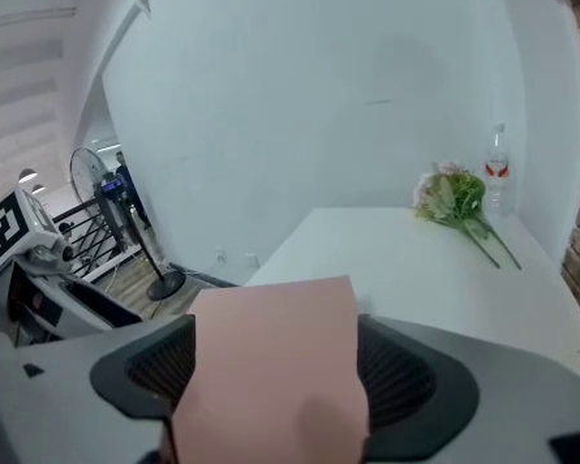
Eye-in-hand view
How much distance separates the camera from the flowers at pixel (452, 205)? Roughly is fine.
Approximately 38 cm
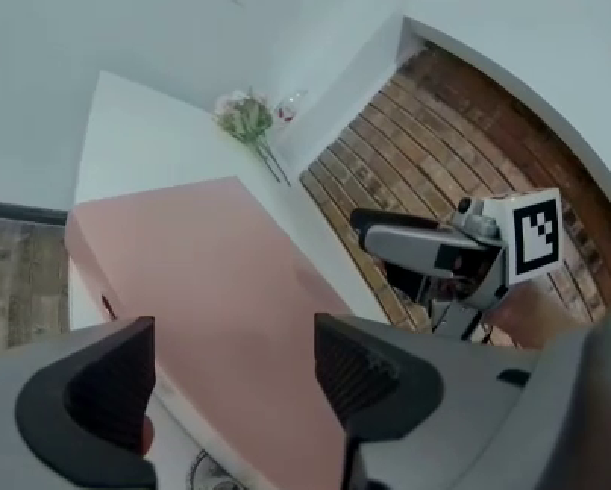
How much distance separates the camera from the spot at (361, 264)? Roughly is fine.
Approximately 84 cm
